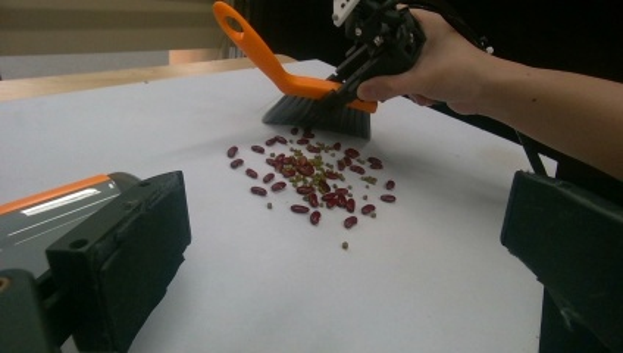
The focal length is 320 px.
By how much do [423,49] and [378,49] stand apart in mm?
45

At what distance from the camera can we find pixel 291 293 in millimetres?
207

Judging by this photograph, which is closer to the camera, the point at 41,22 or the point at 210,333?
the point at 210,333

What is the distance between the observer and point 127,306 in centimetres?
6.3

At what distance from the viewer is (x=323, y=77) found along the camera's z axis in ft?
2.004

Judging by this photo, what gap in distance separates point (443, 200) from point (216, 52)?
1.793 m

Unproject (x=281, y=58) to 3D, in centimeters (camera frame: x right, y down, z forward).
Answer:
(-6.4, -26.6, 72.1)

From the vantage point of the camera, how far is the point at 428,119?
545 millimetres

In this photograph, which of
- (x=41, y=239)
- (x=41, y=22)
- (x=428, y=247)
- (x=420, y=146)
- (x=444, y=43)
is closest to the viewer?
(x=41, y=239)

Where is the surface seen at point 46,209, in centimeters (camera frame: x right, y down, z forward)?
(-17.8, 2.3, 21.3)

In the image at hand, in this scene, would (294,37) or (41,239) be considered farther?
(294,37)

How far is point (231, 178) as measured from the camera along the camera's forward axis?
0.964ft

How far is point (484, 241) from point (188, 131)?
31.8cm

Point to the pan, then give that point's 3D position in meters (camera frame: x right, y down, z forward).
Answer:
(58, 205), at (-0.174, 0.020, 0.218)

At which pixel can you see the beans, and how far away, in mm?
(316, 180), 319 mm

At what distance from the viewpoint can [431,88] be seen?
304 millimetres

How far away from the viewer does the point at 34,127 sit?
293mm

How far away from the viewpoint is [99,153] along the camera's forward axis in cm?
28.1

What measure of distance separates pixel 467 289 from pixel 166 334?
0.212 m
